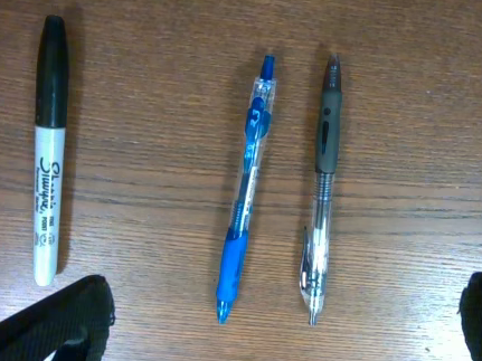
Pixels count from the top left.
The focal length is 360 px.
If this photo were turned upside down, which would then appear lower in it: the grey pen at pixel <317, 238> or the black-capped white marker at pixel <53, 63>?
the black-capped white marker
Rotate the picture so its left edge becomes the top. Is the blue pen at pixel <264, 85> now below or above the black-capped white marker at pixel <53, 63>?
below
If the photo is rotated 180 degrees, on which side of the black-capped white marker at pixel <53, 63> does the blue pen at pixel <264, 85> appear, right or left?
left
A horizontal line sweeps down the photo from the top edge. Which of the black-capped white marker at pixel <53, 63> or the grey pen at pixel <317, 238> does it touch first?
the black-capped white marker
